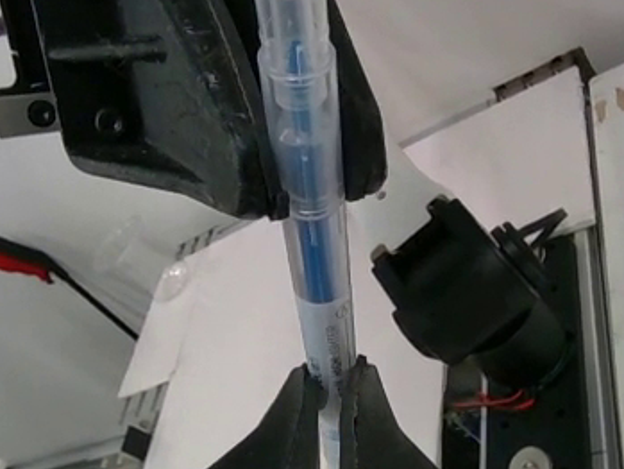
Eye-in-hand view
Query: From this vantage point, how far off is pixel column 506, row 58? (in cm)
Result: about 68.2cm
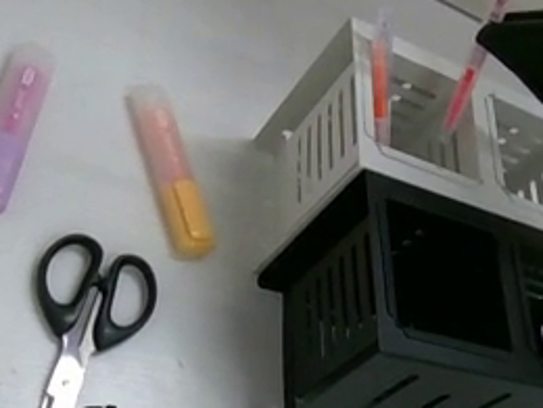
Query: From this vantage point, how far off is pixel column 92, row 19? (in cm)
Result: about 57.4cm
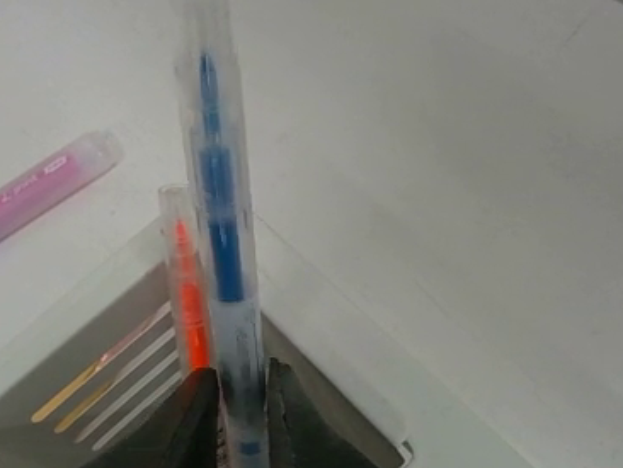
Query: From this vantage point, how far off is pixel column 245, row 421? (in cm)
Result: about 14.2cm
